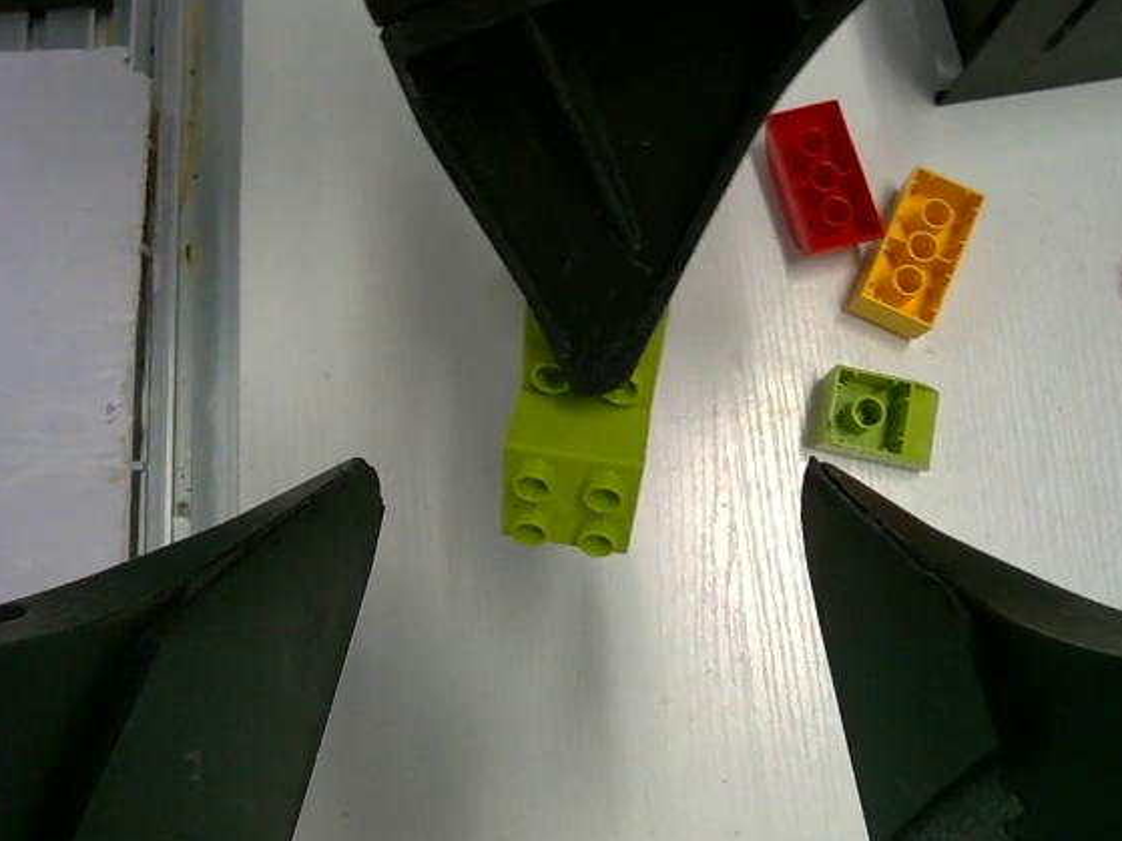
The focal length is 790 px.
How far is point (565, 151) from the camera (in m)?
0.14
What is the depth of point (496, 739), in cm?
30.1
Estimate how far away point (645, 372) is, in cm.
18.1
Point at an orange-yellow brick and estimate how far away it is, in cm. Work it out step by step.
Position in the image: (900, 292)
Edge pixels: (885, 326), (953, 183)
Apparent size = sqrt((953 - 885)^2 + (326 - 183)^2) = 158 px
True size ≈ 6.7 cm
Distance from the camera = focal length * true size / apparent size = 790 * 6.7 / 158 = 33.5 cm
